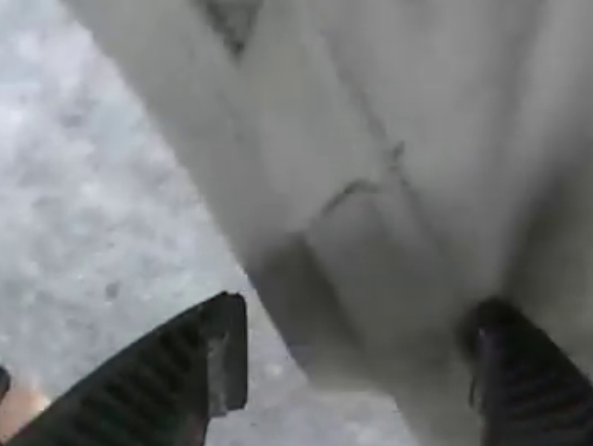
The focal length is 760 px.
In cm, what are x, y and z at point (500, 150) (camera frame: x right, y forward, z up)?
(3.1, 11.4, 1.1)

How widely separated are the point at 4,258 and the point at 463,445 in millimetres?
92

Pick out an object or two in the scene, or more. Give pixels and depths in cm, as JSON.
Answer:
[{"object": "shirt", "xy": [492, 94], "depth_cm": 10.9}]

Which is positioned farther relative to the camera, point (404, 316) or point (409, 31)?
point (404, 316)

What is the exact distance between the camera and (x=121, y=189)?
12.8 cm

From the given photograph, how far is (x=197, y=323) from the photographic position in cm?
12.1

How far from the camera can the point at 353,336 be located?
0.14 meters

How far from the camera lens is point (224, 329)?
0.12 m

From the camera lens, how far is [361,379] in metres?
0.14

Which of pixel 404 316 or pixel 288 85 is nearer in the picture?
pixel 288 85

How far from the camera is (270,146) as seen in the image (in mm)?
119

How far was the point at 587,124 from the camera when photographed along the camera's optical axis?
110mm

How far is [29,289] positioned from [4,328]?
12mm

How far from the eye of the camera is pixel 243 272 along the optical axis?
0.14 meters

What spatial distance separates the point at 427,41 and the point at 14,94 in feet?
0.21

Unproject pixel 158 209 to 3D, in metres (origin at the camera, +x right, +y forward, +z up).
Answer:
(-0.023, 0.129, 0.002)

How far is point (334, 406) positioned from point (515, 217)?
0.180 feet

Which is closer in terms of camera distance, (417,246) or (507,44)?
(507,44)
